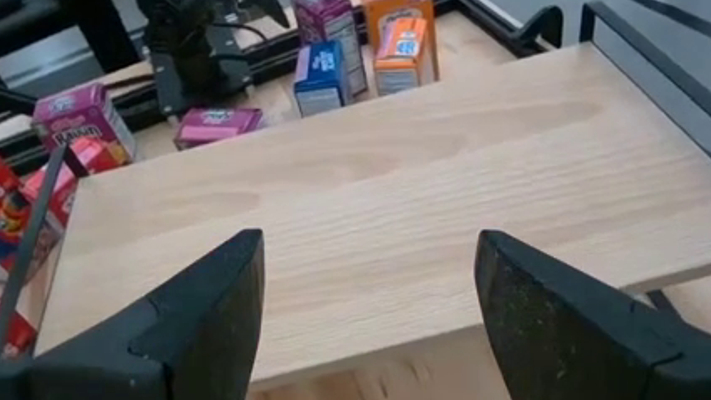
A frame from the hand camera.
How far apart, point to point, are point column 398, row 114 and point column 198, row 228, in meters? 0.162 m
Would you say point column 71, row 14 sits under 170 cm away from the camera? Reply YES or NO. YES
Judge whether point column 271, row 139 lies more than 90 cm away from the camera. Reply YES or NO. NO
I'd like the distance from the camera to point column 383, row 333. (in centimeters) 27.8 cm
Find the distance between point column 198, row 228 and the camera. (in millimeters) 348 mm
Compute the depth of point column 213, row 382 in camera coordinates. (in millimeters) 74 mm
